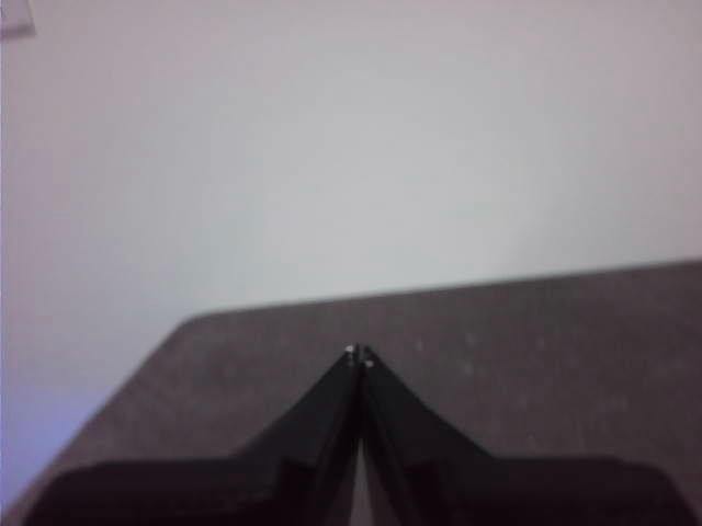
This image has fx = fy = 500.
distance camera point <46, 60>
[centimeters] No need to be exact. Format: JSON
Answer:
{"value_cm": 71}
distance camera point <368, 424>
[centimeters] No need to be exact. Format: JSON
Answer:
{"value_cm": 11}
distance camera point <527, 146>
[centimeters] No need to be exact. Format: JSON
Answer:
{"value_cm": 74}
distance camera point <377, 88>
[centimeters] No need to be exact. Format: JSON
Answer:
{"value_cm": 72}
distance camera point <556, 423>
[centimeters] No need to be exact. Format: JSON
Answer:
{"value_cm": 46}
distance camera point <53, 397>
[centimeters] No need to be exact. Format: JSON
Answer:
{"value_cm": 87}
